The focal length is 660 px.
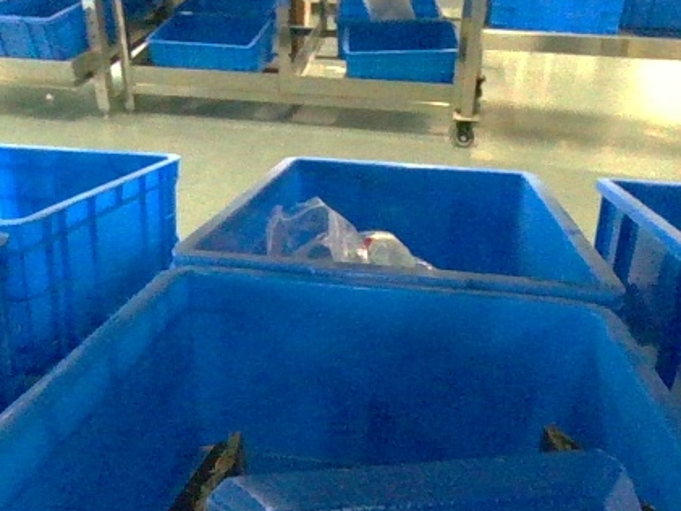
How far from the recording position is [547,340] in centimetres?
46.2

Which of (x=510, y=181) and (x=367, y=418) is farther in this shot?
(x=510, y=181)

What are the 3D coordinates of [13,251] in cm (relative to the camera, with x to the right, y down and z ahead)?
(-29.4, -0.3, 58.5)

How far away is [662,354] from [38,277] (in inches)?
24.04

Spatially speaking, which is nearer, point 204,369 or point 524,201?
point 204,369

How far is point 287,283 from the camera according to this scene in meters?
0.48

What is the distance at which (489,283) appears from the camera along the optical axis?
0.48m

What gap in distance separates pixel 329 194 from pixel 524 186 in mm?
267

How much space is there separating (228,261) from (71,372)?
191 mm

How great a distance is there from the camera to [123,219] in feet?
2.62

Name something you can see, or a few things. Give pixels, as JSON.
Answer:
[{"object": "clear plastic bag", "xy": [325, 230]}, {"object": "floor stand steel racks", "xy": [285, 76]}]

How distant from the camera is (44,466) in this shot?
11.73 inches

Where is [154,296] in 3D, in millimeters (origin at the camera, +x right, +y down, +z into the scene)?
(-124, 28, 433)

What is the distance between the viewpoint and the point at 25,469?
0.928 feet

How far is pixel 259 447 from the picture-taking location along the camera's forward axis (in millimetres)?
520

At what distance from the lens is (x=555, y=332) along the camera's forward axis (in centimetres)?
45.9

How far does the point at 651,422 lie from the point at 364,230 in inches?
25.49

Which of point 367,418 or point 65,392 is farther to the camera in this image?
point 367,418
